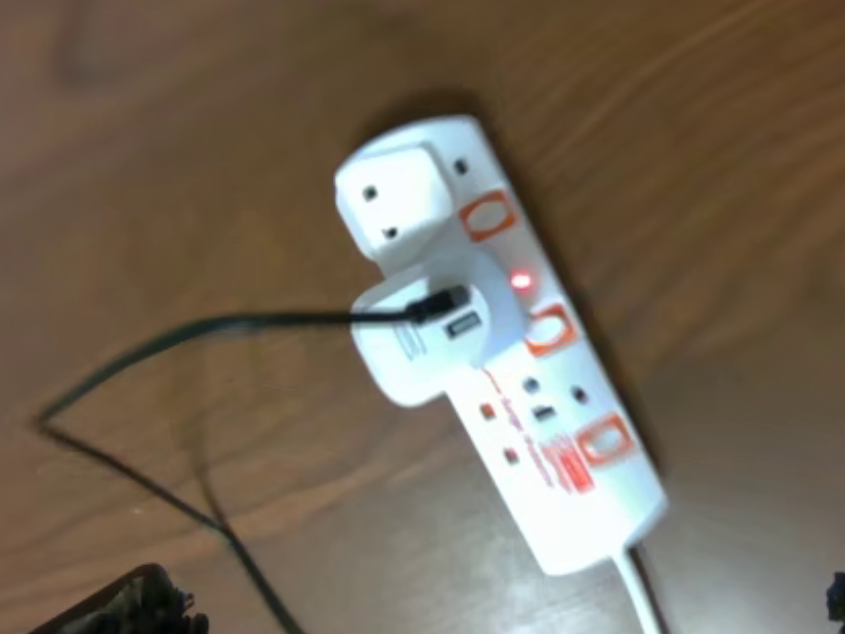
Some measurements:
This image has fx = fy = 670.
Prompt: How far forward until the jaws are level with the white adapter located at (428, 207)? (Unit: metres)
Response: approx. 0.206 metres

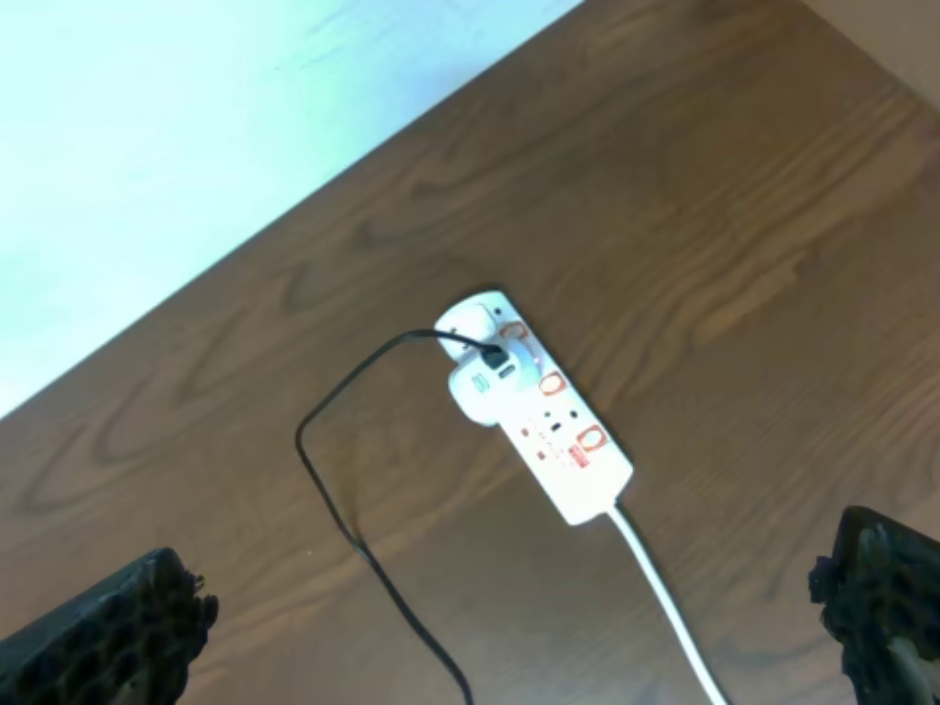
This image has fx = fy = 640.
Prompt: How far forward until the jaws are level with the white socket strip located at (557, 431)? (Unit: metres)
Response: approx. 0.355 metres

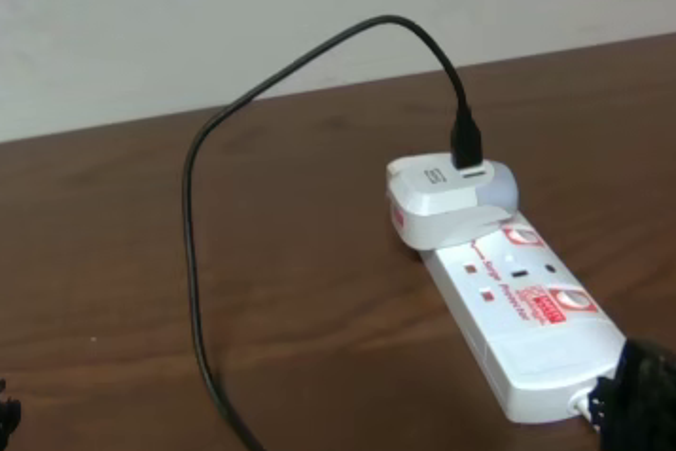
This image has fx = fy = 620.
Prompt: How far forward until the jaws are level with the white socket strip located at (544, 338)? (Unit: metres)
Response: approx. 0.154 metres

